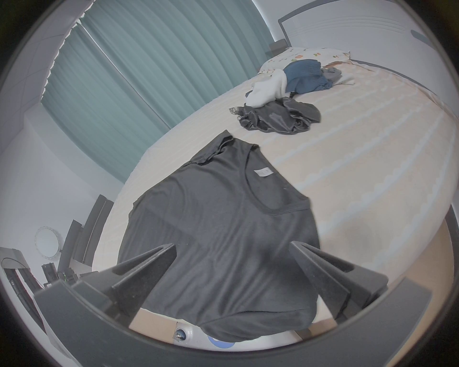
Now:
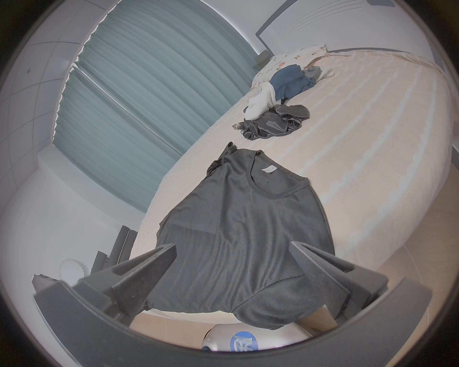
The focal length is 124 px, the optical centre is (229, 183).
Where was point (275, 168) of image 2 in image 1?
[271, 172]
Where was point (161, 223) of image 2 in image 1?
[134, 204]
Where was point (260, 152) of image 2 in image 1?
[256, 147]
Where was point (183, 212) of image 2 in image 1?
[158, 197]
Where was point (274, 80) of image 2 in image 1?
[288, 70]
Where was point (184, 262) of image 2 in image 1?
hidden
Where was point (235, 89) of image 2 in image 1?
[241, 71]
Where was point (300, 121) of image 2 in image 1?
[309, 123]
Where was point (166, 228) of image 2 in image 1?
[139, 211]
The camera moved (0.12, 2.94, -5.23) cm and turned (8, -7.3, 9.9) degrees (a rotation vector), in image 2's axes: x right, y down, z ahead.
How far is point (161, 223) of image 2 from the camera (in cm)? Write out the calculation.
Match in image 1: (134, 204)
Lens distortion: too large to triangulate
Depth ≈ 57.6 cm
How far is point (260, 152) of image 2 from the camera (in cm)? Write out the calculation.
Match in image 1: (256, 147)
Lens distortion: small
With the camera's turn undone = (256, 147) rotated by (-8, 7.3, -9.9) degrees = (267, 159)
Shift in x = 267 - 260 = 7 px, too small to triangulate
Depth ≈ 33.7 cm
